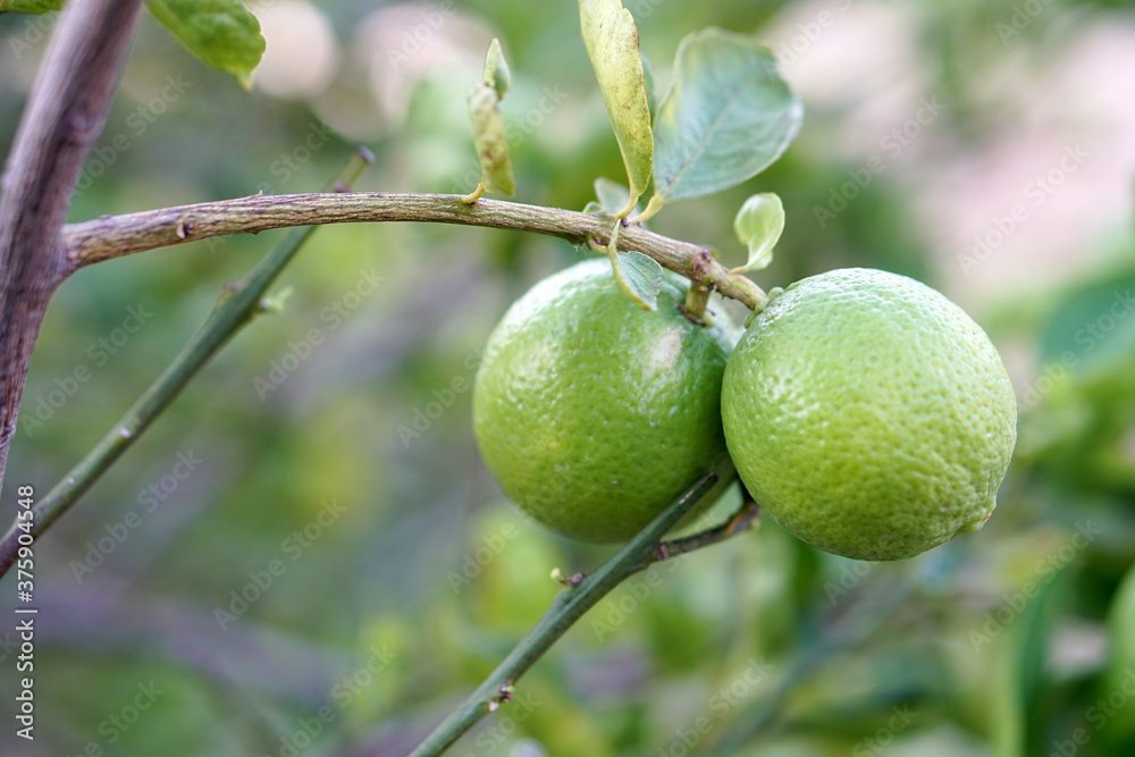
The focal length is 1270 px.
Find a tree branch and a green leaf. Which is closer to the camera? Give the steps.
Tree branch: at (387, 209), depth ≈ 21.0 cm
Green leaf: at (720, 117), depth ≈ 28.2 cm
Comparison: 21.0 < 28.2
Closer: tree branch
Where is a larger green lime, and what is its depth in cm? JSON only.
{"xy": [869, 414], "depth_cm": 22.3}
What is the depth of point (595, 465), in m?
0.251
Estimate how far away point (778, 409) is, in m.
0.229
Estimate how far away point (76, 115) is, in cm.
18.0
